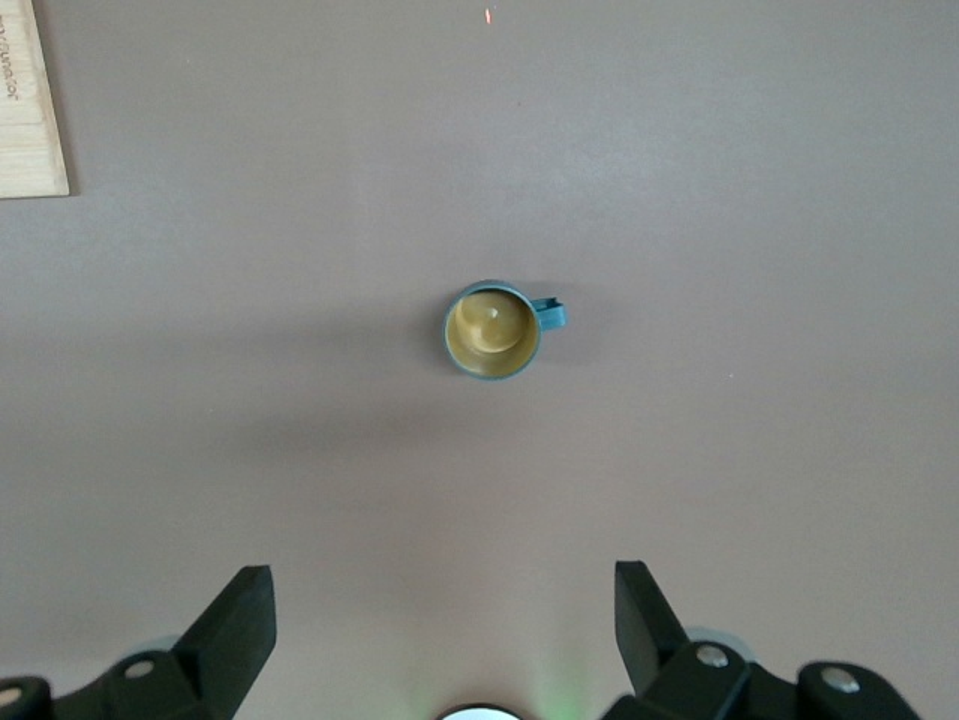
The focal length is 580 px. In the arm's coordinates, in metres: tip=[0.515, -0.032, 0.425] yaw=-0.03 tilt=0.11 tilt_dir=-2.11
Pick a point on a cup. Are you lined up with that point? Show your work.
Cup: pixel (495, 326)
Going straight down, the gripper lands at: (490, 334)
Offset right in the image ≈ 0.005 m
Offset up in the image ≈ 0.008 m
Image right, in the arm's axes = (cos(yaw), sin(yaw)) = (cos(-0.03), sin(-0.03)) = (1.000, -0.030)
Image up, in the arm's axes = (-sin(yaw), cos(yaw)) = (0.030, 1.000)
Move = offset right × image right + offset up × image up = 0.005 × (1.000, -0.030) + 0.008 × (0.030, 1.000) = (0.005, 0.008) m
Goal = tip + move = (0.515, -0.032) + (0.005, 0.008) = (0.520, -0.024) m
Distance to move = √(0.005² + 0.008²) = 0.009 m
Lined up (within 0.02 m)? 0.009 < 0.02, so yes
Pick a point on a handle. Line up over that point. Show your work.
Handle: pixel (550, 311)
Going straight down, the gripper lands at: (490, 334)
Offset right in the image ≈ 0.056 m
Offset up in the image ≈ 0.028 m
Image right, in the arm's axes = (cos(yaw), sin(yaw)) = (cos(-0.03), sin(-0.03)) = (1.000, -0.030)
Image up, in the arm's axes = (-sin(yaw), cos(yaw)) = (0.030, 1.000)
Move = offset right × image right + offset up × image up = 0.056 × (1.000, -0.030) + 0.028 × (0.030, 1.000) = (0.057, 0.026) m
Goal = tip + move = (0.515, -0.032) + (0.057, 0.026) = (0.572, -0.006) m
Distance to move = √(0.057² + 0.026²) = 0.063 m
Lined up to begin with (within 0.02 m)? 0.063 ≥ 0.02, so no
